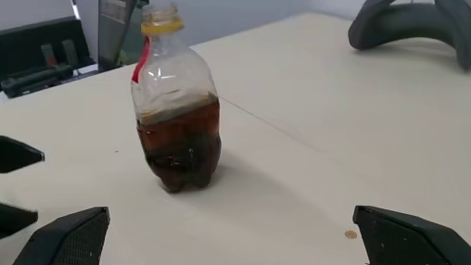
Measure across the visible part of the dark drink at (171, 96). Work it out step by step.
Physical span ≈ 7.0 cm
Edges: (132, 103), (216, 90)
Span in the image = √((216 − 132)² + (103 − 90)²) = 85 px
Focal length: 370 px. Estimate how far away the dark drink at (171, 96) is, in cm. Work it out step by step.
Depth = focal length × physical span / span in the image = 370 × 7.0 / 85 = 30.5 cm
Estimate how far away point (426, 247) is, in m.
0.07
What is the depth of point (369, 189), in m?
0.31
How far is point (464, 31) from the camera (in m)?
0.45
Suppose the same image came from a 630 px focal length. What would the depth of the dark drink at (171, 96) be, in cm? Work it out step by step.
Depth = focal length × physical span / span in the image = 630 × 7.0 / 85 = 51.9 cm
